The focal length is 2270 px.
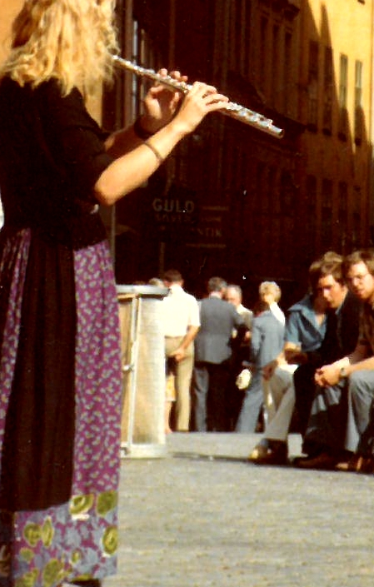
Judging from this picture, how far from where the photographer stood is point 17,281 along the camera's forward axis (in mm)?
5955

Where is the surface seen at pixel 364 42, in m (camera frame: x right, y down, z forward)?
(4.71, -6.68, 60.24)

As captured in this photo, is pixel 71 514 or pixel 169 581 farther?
pixel 169 581

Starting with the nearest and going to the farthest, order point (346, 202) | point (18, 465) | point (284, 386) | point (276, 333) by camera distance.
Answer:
point (18, 465) < point (284, 386) < point (276, 333) < point (346, 202)

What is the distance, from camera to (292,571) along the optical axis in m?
9.05

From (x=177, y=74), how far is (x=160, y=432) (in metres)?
10.6

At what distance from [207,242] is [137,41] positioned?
3.31m

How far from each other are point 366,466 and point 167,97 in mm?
9472

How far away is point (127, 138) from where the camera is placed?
6218 mm

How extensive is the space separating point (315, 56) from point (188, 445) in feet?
125

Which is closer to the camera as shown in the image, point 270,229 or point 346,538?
point 346,538

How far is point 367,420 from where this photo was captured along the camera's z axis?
15222 millimetres

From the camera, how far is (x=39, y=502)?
5895mm

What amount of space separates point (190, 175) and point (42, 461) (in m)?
34.2

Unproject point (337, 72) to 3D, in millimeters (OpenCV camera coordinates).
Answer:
(3829, -5605, 57626)

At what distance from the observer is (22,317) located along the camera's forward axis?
594 centimetres

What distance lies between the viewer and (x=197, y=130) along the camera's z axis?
40864 millimetres

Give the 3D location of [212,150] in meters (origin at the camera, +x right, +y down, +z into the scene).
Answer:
(0.48, -2.66, 42.11)

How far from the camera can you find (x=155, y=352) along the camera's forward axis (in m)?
16.5

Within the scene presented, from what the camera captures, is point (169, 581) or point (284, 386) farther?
point (284, 386)

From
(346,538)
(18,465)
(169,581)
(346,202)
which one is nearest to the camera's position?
(18,465)

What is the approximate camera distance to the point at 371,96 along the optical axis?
60.7 metres

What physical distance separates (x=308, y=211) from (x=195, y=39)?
13590 millimetres
